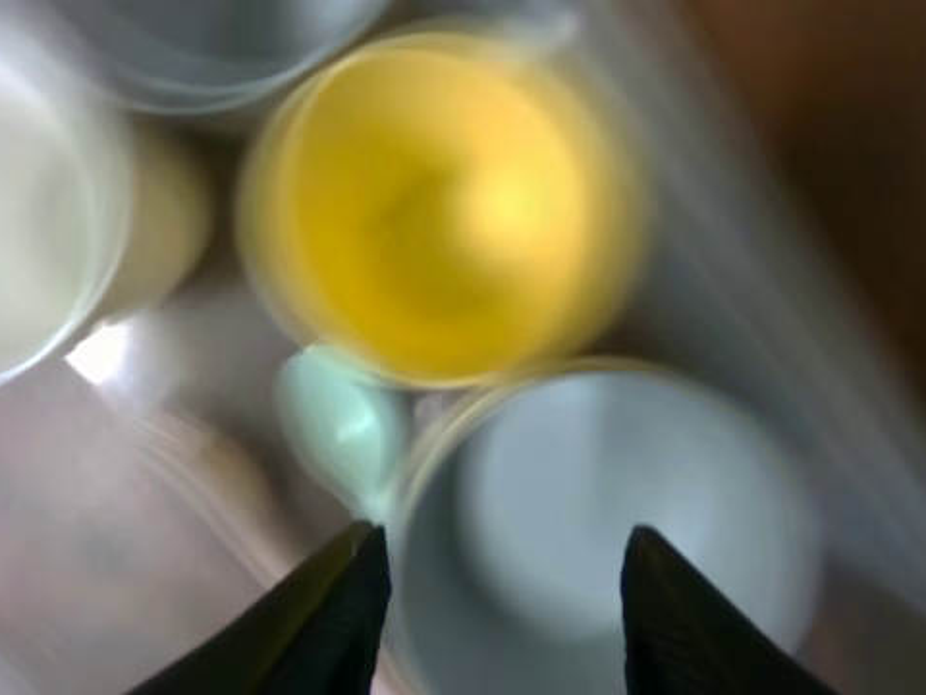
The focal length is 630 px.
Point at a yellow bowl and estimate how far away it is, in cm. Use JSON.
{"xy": [440, 250], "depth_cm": 14.6}
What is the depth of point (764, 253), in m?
0.239
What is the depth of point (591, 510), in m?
0.225
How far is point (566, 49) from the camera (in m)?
0.220
